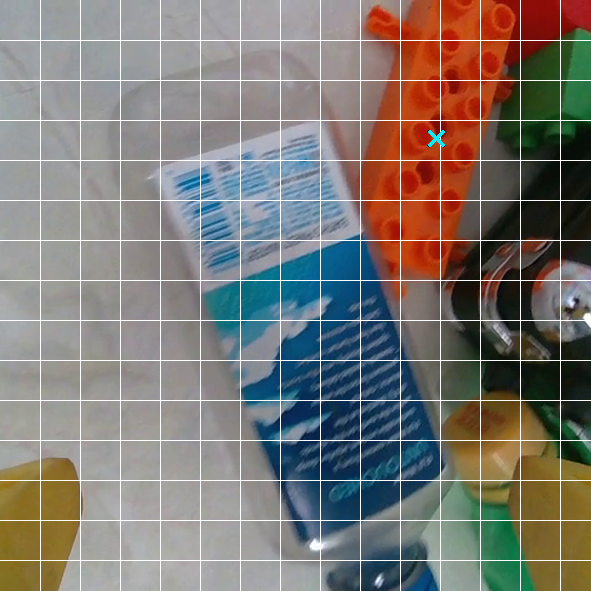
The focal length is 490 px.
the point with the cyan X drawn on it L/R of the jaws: right
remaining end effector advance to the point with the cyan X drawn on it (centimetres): 9.5
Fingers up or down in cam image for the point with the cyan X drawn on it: up
